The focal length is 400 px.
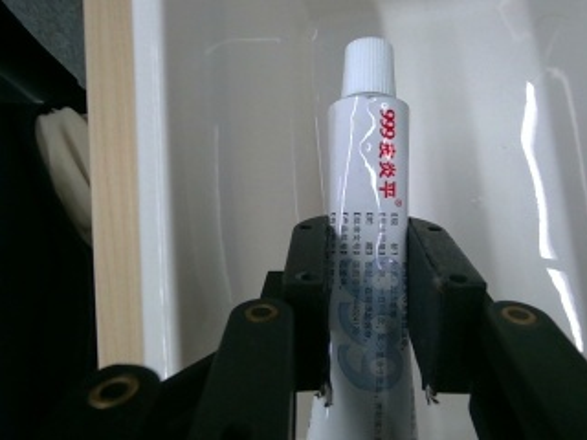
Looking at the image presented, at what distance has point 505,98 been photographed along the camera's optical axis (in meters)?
0.19

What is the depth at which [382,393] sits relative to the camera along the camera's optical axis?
7.7 centimetres

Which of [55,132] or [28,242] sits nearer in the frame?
[28,242]

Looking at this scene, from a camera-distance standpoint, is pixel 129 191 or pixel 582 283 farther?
pixel 129 191

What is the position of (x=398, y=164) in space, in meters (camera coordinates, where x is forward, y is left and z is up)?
(0.082, -0.022, 0.012)

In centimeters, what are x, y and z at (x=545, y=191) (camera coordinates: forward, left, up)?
(17.8, -11.9, 1.3)

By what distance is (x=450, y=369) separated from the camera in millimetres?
68

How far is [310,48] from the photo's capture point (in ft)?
0.71

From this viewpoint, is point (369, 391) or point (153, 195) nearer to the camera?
point (369, 391)

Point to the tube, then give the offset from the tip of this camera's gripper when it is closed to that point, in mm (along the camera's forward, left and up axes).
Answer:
(364, 228), offset (-31, 4, 5)

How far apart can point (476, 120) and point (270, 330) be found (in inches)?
6.76

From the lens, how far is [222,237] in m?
0.22

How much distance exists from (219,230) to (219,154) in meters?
0.04

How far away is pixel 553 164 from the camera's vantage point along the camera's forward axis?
0.585ft

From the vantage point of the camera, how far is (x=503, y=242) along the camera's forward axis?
0.18 metres

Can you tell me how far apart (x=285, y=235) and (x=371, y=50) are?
0.438 feet

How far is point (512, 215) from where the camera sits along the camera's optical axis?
0.18 meters

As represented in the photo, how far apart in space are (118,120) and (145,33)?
5.5cm
